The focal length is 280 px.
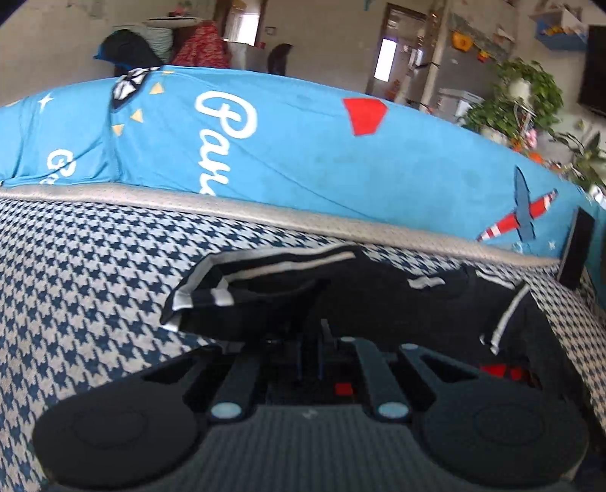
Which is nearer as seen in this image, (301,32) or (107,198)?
(107,198)

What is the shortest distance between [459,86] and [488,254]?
6.651ft

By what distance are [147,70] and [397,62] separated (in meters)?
4.302

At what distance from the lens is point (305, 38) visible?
10.787ft

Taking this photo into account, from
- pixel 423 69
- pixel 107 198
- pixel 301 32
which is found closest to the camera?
pixel 107 198

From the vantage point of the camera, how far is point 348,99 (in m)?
0.327

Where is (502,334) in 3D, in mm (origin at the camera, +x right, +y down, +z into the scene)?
(200, 86, 221)

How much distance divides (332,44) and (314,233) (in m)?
4.132

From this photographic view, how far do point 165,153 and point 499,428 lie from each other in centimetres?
40.1

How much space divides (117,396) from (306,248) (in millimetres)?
253

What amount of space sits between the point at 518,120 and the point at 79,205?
1.728m

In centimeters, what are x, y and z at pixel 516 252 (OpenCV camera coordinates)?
(36.2, 0.6, 38.2)

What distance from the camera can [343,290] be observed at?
25.0 centimetres

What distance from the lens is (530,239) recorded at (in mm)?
376

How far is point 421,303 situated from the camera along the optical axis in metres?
0.250

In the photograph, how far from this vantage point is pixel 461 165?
0.347 meters

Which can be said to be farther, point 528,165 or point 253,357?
point 528,165

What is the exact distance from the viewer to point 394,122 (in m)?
0.332

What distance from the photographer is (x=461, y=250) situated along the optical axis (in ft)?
1.161

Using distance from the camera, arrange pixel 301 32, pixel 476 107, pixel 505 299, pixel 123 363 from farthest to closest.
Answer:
pixel 301 32
pixel 476 107
pixel 505 299
pixel 123 363

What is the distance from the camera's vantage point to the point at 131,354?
0.574 feet

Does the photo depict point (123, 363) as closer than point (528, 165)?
Yes

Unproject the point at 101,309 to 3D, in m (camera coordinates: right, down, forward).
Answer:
(-0.177, 0.053, 0.197)
